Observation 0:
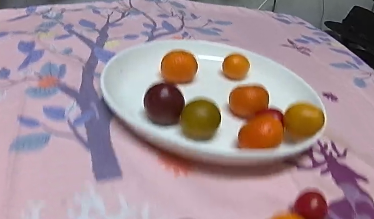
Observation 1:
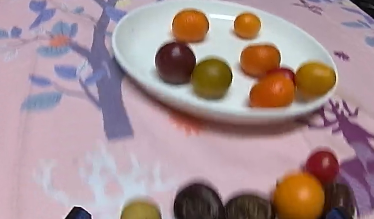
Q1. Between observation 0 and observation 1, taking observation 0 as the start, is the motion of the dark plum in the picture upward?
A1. Yes

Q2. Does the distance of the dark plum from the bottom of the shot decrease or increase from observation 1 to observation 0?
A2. Decrease

